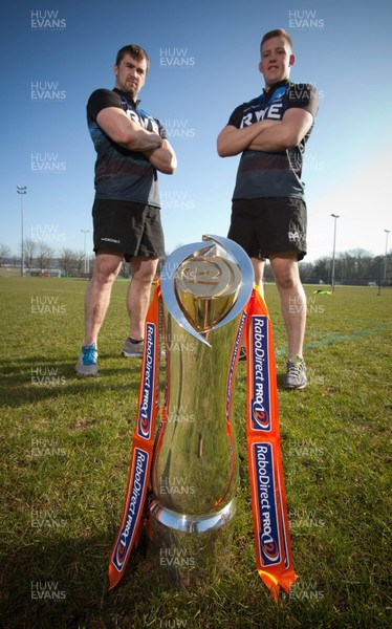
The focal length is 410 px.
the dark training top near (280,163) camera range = 1.90 m
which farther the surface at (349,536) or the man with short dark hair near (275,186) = the man with short dark hair near (275,186)
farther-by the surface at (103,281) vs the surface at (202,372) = 1.22 m
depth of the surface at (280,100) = 1.87 m
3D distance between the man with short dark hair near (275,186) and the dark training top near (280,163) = 0.11 m
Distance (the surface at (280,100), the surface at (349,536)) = 1.75 m
